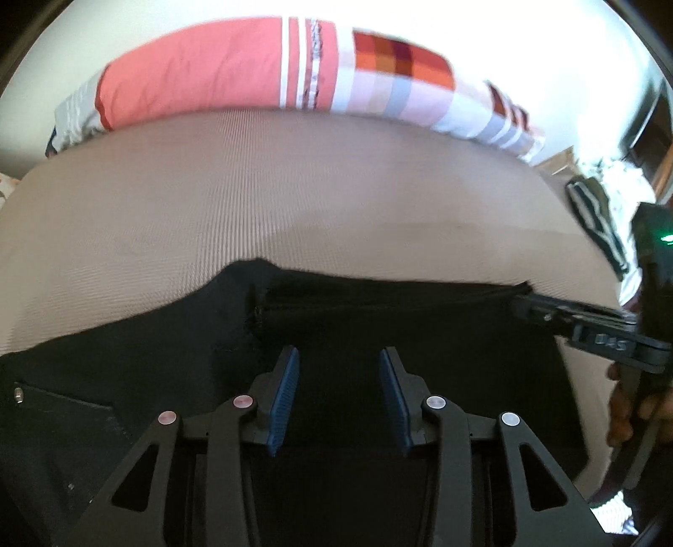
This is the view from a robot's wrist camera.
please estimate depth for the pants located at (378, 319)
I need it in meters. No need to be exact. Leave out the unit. 0.15
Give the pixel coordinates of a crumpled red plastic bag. No crumpled red plastic bag visible
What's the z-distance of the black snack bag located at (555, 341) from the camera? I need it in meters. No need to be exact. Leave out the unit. No black snack bag in view
